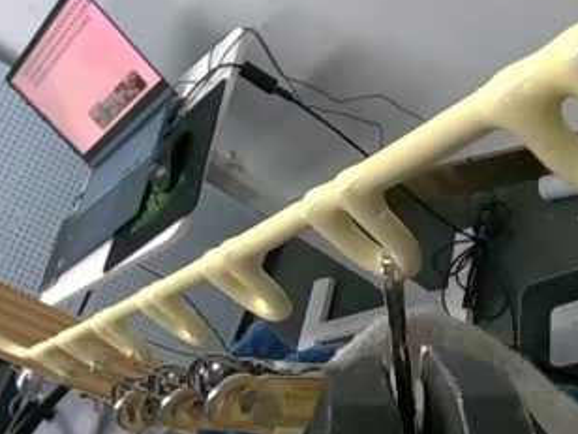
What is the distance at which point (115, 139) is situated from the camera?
142.0 cm

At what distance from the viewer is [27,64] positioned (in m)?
1.421

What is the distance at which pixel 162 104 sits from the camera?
1.292 m

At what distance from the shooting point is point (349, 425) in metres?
0.075

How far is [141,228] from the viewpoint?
1124mm

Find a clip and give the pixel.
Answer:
(391, 329)

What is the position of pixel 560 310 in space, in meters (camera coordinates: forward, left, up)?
(1.114, -0.425, -0.146)

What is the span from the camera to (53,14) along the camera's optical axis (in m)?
1.320

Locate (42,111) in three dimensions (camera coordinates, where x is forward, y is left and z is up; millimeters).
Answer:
(1476, 471, 198)

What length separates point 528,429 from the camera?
0.074 metres

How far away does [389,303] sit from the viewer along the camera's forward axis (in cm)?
9.9
